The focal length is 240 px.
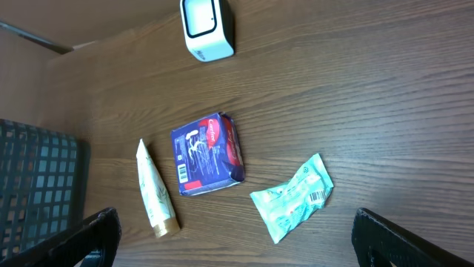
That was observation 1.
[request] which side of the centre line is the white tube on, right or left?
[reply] left
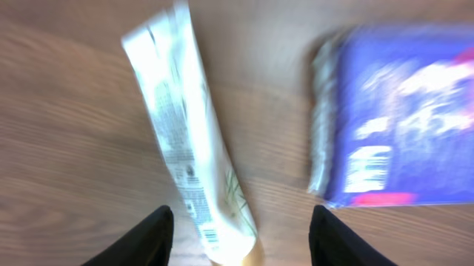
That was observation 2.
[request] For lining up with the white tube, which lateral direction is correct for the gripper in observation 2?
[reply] left
